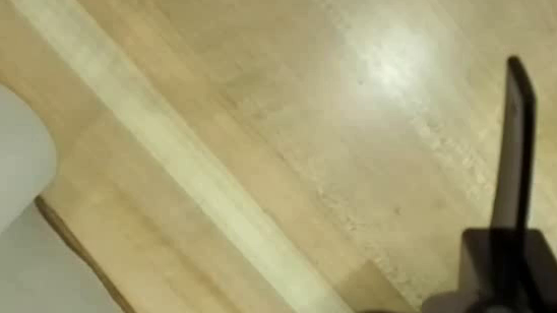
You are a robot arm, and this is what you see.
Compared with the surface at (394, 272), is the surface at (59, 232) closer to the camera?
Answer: Nope.
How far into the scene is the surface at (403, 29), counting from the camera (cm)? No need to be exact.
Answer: The surface at (403, 29) has a depth from the camera of 23 centimeters.
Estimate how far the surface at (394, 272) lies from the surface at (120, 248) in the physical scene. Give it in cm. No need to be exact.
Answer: Taking depth into account, the surface at (120, 248) and the surface at (394, 272) are 14 centimeters apart.
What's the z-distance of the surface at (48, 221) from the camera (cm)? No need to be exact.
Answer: The distance between the camera and the surface at (48, 221) comes out to 37 centimeters.
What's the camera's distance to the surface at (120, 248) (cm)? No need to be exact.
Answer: The image puts the surface at (120, 248) at a depth of 36 centimeters.
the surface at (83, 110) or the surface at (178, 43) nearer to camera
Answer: Between the surface at (83, 110) and the surface at (178, 43), the lens is nearest to the surface at (178, 43).
